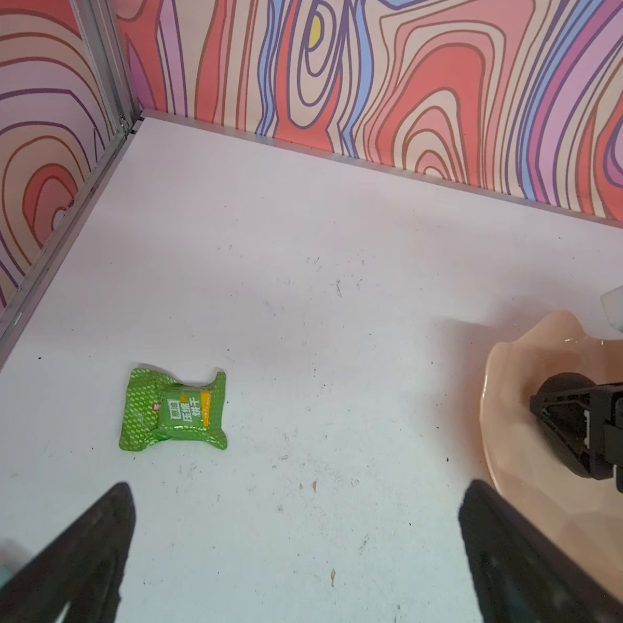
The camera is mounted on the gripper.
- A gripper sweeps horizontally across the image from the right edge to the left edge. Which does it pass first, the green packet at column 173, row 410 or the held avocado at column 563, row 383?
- The held avocado.
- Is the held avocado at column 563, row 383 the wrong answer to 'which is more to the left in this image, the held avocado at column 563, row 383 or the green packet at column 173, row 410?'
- Yes.
